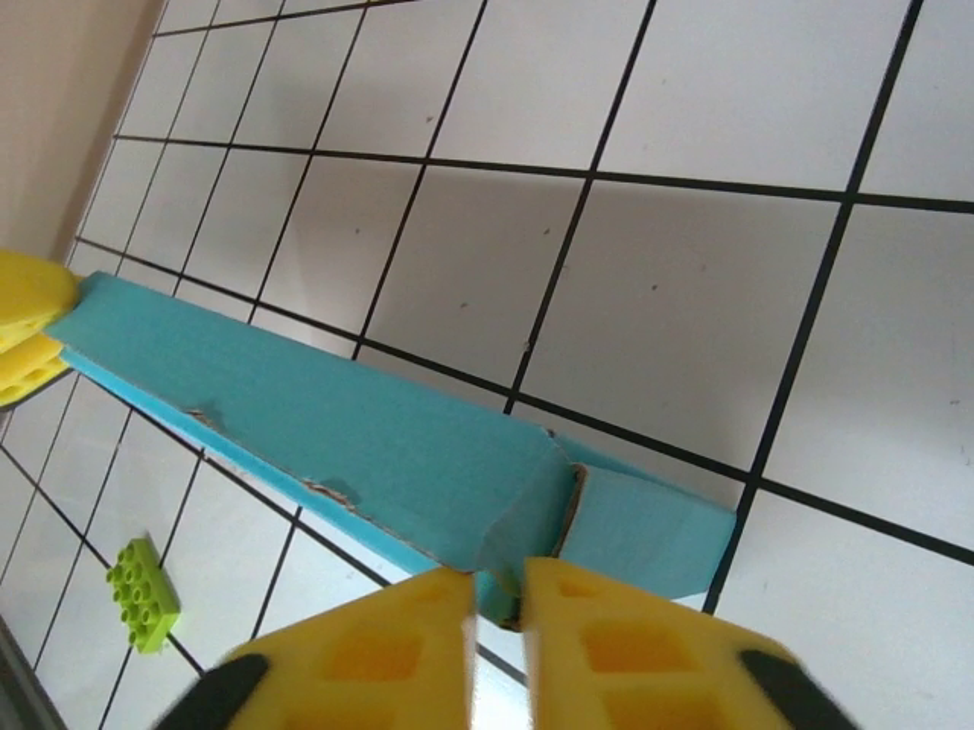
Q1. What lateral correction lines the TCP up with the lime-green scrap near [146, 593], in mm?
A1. 203 millimeters left

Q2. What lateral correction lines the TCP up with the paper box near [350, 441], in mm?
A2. 27 millimeters left

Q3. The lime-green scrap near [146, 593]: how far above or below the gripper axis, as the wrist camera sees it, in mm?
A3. 202 millimeters down

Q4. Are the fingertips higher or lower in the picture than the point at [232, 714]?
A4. higher

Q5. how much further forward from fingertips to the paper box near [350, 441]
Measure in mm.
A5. 24 millimeters

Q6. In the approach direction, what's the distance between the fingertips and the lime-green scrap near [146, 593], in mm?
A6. 188 millimeters

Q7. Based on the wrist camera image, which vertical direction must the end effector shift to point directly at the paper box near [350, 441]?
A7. up

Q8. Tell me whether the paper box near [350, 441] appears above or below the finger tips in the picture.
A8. above

